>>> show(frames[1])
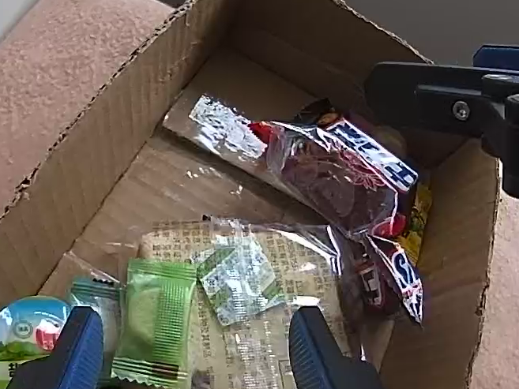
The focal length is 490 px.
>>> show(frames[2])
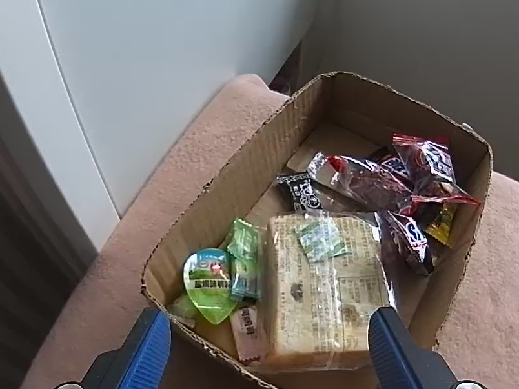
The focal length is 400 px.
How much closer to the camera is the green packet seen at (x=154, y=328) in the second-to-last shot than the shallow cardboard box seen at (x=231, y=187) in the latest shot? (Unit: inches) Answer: 5 inches.
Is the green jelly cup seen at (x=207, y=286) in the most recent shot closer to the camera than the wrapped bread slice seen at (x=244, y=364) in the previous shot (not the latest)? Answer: No.
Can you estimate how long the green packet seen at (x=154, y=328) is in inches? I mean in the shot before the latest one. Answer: Approx. 2 inches.
